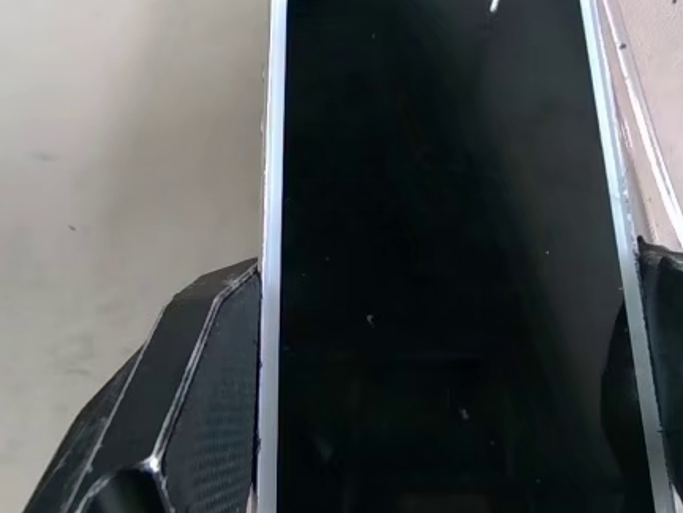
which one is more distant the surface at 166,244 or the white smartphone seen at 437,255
The farther one is the surface at 166,244.
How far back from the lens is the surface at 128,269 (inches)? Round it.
Somewhere near 5 in.
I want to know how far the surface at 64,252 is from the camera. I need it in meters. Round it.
0.12 m or so.
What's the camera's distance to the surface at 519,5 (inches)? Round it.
4 in.
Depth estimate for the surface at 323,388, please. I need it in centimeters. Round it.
9 cm.
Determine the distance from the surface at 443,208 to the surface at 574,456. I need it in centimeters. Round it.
That's roughly 4 cm.
